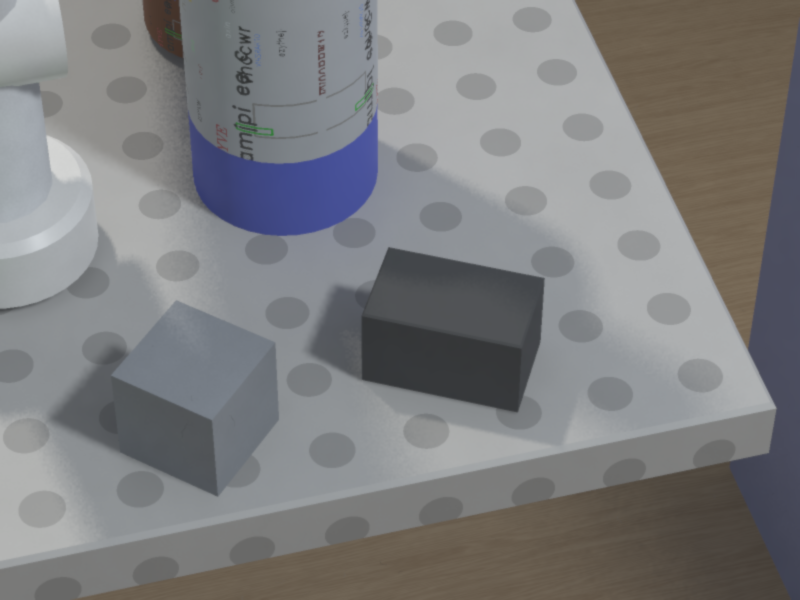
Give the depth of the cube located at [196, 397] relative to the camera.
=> Around 88.1 centimeters
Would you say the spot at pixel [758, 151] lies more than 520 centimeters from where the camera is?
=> No
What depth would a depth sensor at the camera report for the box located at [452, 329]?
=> Around 91.2 centimeters
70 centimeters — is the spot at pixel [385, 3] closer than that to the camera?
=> No
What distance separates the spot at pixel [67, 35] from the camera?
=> Around 108.2 centimeters
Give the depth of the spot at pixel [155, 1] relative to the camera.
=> Around 105.1 centimeters
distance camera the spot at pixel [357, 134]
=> Around 97.8 centimeters
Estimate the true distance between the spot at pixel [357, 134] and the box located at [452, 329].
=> Around 10.7 centimeters
